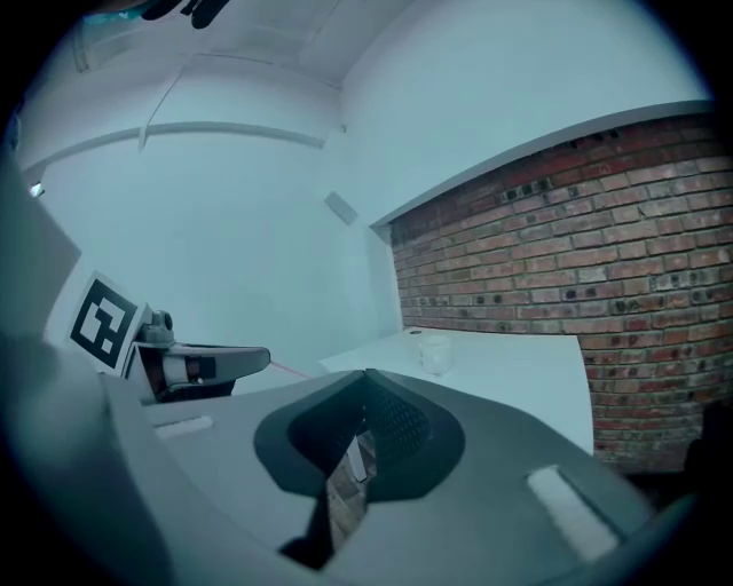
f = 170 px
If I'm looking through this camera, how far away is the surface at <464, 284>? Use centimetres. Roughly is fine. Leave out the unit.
74
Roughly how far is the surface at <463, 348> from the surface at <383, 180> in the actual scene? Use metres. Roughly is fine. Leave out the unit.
0.92
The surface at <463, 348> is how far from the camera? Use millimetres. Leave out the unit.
580
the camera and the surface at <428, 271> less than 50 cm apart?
no
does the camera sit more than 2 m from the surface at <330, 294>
no
